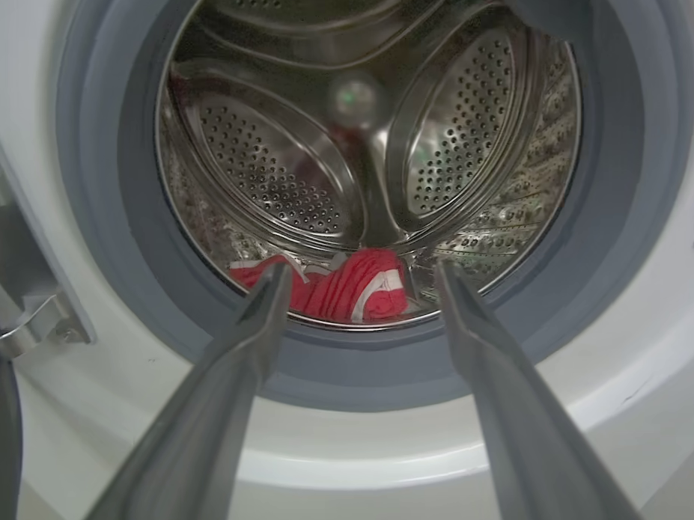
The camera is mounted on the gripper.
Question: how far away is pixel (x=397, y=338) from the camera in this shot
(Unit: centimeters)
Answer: The camera's distance to pixel (x=397, y=338) comes out to 34.6 cm.

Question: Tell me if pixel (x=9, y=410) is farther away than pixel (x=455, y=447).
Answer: no

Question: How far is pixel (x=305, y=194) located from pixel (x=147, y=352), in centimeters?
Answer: Pixel (x=147, y=352) lies at a distance from pixel (x=305, y=194) of about 40.6 cm.

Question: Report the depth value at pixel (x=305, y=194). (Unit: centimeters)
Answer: Pixel (x=305, y=194) appears at a camera distance of 62.5 cm.

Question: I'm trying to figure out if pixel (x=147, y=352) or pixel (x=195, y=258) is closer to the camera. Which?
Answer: For pixel (x=147, y=352) versus pixel (x=195, y=258), closer to the camera is pixel (x=147, y=352).

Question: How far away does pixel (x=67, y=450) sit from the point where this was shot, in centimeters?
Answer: The estimated depth of pixel (x=67, y=450) from the camera is 29.2 cm.

